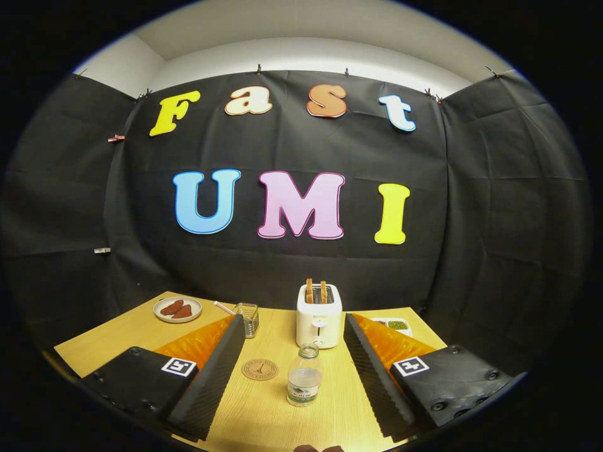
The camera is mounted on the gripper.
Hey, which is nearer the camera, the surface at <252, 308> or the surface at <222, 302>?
surface at <252, 308>

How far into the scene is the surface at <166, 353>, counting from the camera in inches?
2.8

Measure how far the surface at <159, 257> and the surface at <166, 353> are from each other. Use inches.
39.3

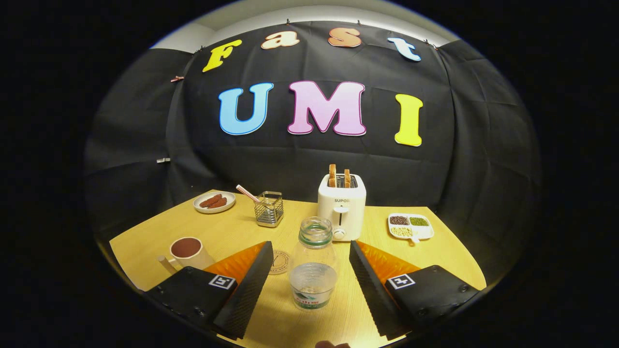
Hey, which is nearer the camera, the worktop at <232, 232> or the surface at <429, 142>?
worktop at <232, 232>

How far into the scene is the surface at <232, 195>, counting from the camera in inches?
25.9

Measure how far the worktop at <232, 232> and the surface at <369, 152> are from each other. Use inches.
25.1

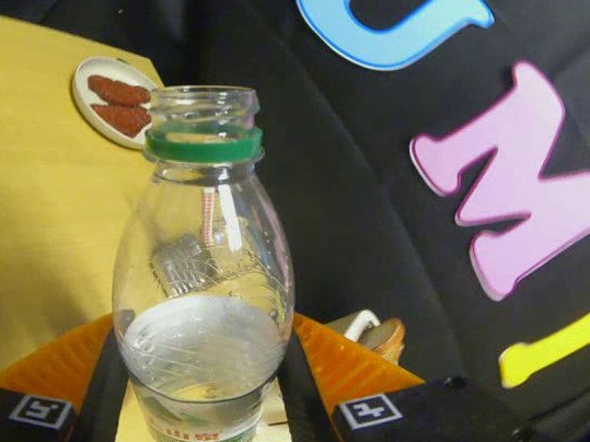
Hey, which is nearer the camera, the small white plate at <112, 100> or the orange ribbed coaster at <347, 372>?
orange ribbed coaster

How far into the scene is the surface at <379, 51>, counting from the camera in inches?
21.3

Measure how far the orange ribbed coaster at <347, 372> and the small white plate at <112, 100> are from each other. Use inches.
22.3

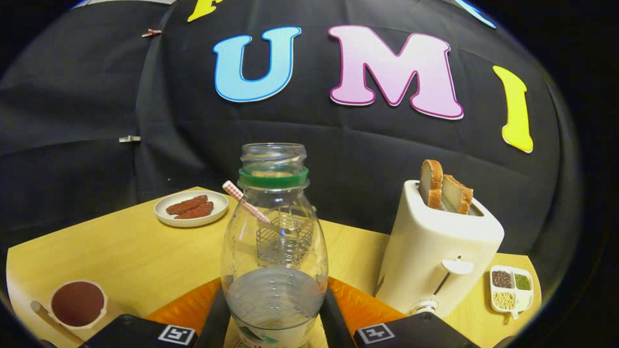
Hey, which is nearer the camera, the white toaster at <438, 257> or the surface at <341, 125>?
white toaster at <438, 257>

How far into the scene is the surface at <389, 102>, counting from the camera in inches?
18.2

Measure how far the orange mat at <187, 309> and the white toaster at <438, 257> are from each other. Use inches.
8.0

